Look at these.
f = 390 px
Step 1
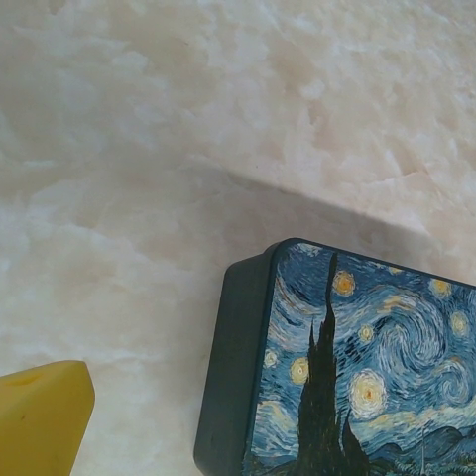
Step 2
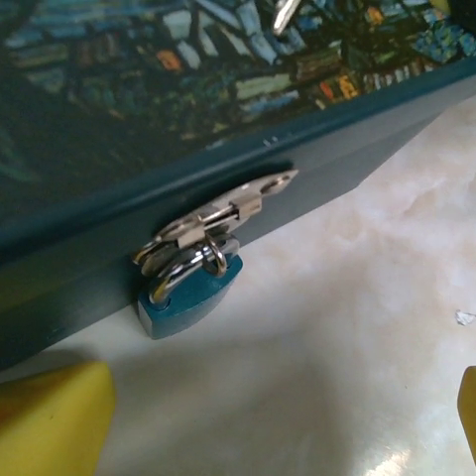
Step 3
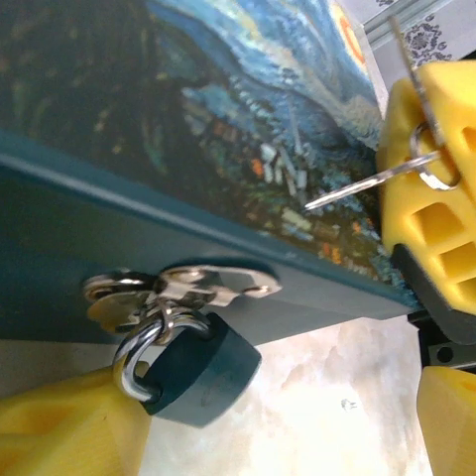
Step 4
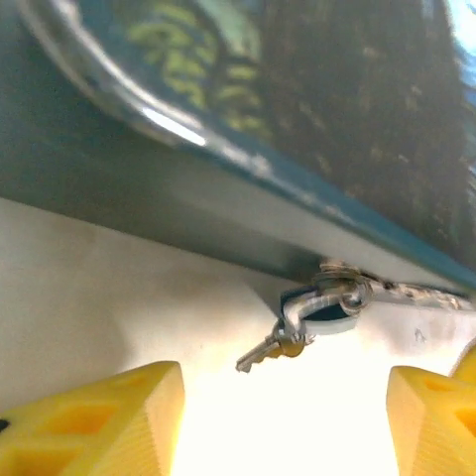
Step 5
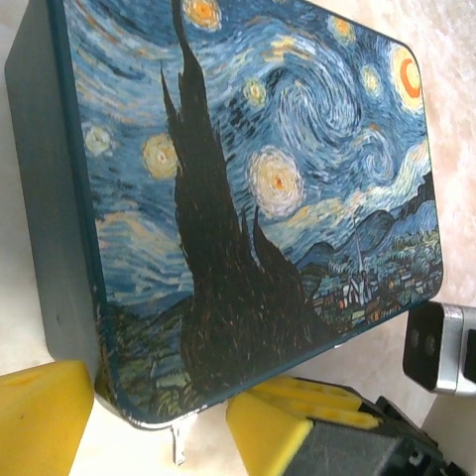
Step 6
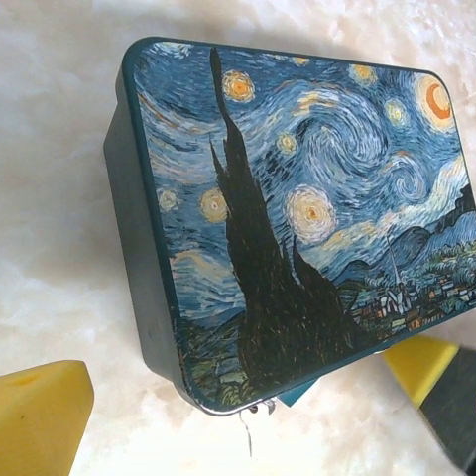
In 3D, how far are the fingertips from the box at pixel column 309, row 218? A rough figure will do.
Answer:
73 mm
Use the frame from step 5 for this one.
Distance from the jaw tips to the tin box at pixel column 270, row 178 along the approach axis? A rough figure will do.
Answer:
53 mm
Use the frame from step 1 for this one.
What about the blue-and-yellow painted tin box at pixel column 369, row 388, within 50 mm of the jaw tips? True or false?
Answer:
False
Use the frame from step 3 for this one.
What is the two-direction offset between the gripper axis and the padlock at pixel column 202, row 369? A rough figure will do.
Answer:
17 mm left / 15 mm up
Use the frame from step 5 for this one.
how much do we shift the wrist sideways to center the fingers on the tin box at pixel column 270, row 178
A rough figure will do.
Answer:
5 mm left
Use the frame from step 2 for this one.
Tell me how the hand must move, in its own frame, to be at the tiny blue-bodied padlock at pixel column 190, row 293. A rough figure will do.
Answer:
21 mm left / 23 mm up / 4 mm forward
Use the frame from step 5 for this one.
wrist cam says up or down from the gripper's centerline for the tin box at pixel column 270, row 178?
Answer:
Up
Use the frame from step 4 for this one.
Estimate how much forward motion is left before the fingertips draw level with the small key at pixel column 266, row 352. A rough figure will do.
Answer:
33 mm
